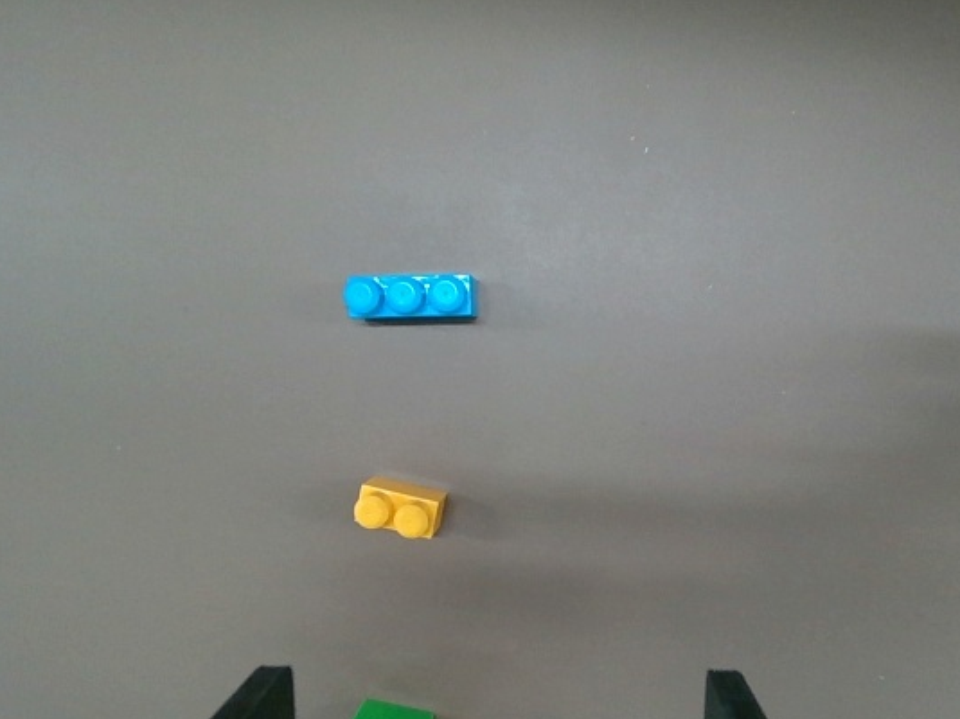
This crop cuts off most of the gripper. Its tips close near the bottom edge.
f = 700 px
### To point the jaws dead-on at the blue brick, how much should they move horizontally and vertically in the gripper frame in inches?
Left: 2.6 in; up: 4.9 in

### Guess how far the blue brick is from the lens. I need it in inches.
About 20.4 in

